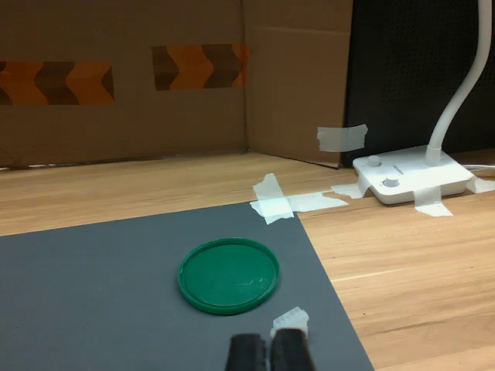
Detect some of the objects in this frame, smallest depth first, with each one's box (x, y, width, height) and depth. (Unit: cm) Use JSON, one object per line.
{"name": "green plastic lid", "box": [178, 238, 102, 77], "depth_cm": 39.7}
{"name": "white masking tape", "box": [414, 186, 38, 30], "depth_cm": 48.4}
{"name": "black panel", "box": [342, 0, 153, 166], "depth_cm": 49.1}
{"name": "white desk lamp", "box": [353, 0, 139, 204], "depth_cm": 49.1}
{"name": "white masking tape", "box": [250, 174, 98, 50], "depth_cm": 49.5}
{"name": "white masking tape", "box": [466, 176, 29, 17], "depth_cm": 51.3}
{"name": "white masking tape", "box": [331, 173, 39, 26], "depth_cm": 51.3}
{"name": "brown cardboard box", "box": [0, 0, 352, 166], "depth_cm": 53.4}
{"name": "white masking tape", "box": [317, 124, 51, 28], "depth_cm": 54.0}

